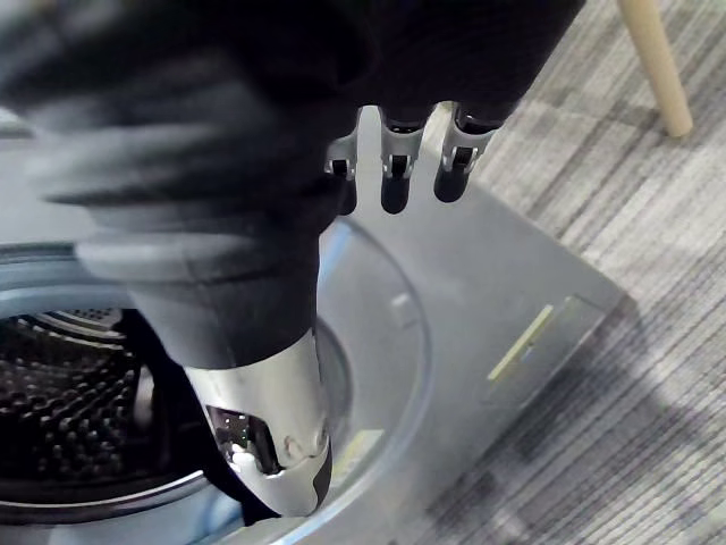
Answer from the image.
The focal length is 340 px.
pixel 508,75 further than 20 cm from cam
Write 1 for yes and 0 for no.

0

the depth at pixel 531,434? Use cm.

45.6 cm

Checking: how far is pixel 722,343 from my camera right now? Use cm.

33.8 cm

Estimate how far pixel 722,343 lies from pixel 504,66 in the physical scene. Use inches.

17.7 in

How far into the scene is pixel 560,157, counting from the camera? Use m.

0.508 m

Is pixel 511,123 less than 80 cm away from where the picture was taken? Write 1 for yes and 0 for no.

1

